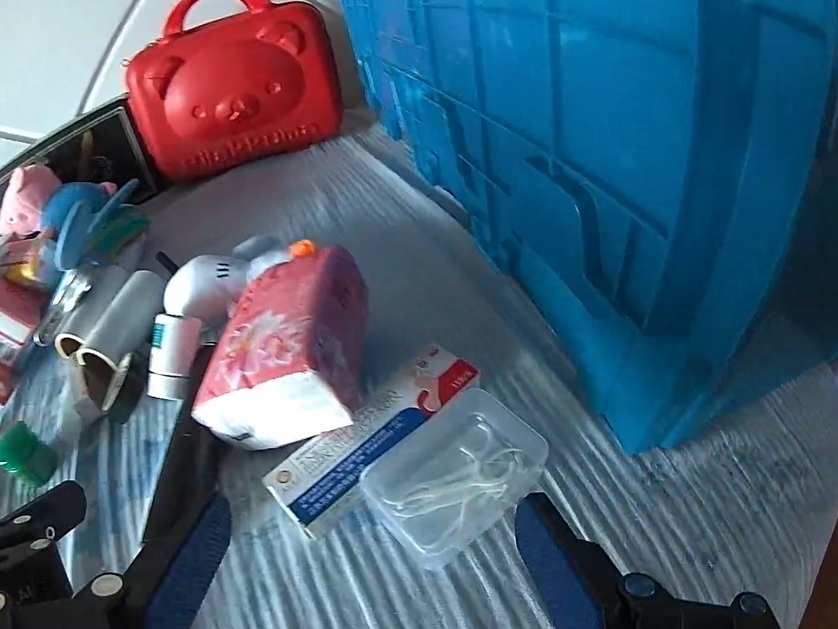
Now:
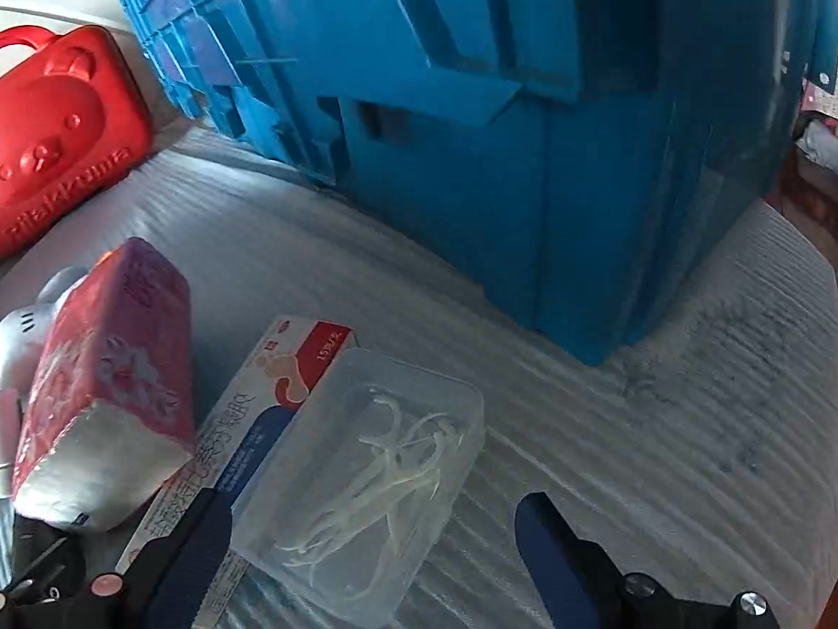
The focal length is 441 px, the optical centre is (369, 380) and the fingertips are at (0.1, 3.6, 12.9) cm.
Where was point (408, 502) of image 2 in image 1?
[478, 499]
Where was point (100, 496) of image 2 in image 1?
[269, 426]
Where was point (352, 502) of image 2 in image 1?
[443, 487]
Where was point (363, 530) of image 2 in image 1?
[444, 507]
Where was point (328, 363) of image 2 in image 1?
[457, 391]
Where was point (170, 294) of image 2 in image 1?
[358, 301]
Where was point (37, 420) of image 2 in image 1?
[244, 362]
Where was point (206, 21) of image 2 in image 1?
[438, 108]
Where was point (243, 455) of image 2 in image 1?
[383, 433]
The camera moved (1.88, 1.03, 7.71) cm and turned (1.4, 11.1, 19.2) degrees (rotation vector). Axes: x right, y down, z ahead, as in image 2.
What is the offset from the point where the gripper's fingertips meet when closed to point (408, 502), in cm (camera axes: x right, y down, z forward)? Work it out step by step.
Same point in image 1: (478, 499)
Lens distortion: small
Corrected for the turn = (478, 499) rotated by (-1.4, -11.1, -19.2) degrees = (426, 479)
Parallax in y = 479 - 502 = -23 px
Pixels from centre = 479 - 380 = 99 px
Depth = (focal length · move down - pixels from centre · move ahead) / parallax = (441 · 1.03 - 99 · 7.71) / (-23) = (454.23 - 763.29) / (-23) = -309.06 / (-23) = 13.4 cm
Right of the camera = (x - centre x) · depth / focal length = (408 - 369) · 13.4 / 441 = 1.2 cm
Down from the camera = (y - centre y) · depth / focal length = (502 - 380) · 13.4 / 441 = 3.7 cm
Offset = (right, down, depth) - fingertips = (1.2, 3.7, 13.4) - (0.1, 3.6, 12.9) = (1.1, 0.1, 0.5) cm
Would closing now pinch that exact spot? yes
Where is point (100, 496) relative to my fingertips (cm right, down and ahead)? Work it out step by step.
Same point in image 1: (269, 426)
Lens distortion: too large to triangulate
Estimated depth ≈ 13.2 cm
Right of the camera ≈ -9.6 cm
Down from the camera ≈ 4.1 cm
Offset = (right, down, depth) - fingertips = (-9.6, 4.1, 13.2) - (0.1, 3.6, 12.9) = (-9.7, 0.5, 0.3) cm
Would closing now pinch that exact spot? no
